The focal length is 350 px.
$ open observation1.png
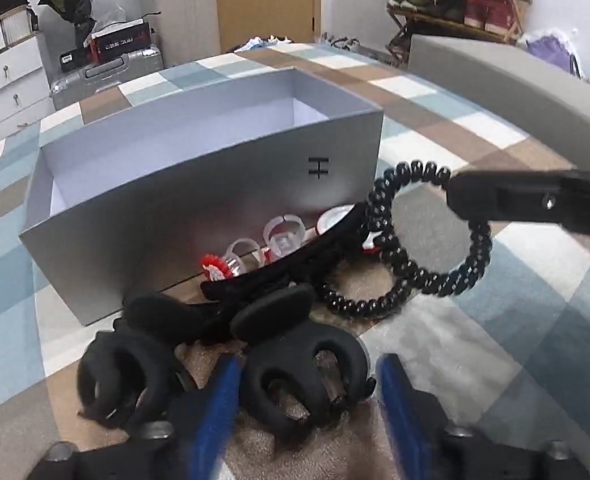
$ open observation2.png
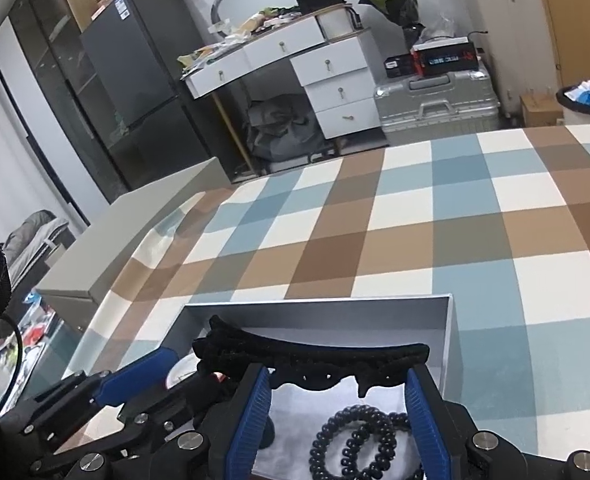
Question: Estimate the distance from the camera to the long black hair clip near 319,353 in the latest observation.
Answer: about 12.3 cm

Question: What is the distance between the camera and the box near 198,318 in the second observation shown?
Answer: about 24.1 cm

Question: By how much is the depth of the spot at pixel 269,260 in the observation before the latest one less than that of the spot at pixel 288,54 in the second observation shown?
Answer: 129.3 cm

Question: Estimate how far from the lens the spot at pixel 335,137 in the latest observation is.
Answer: about 171.5 cm

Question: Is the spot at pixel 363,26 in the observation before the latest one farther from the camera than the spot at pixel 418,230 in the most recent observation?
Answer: yes

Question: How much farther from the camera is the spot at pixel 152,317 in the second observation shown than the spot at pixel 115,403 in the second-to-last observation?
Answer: 26.8 cm

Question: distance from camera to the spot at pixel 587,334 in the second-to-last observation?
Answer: about 13.8 cm

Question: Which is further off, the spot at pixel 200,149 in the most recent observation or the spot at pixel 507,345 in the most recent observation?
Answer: the spot at pixel 200,149 in the most recent observation

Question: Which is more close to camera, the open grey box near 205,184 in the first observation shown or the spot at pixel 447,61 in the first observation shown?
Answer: the open grey box near 205,184 in the first observation shown

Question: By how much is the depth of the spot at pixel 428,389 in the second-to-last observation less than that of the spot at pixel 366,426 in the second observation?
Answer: 3.8 cm

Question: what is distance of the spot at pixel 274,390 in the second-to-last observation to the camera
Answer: about 12.8 cm

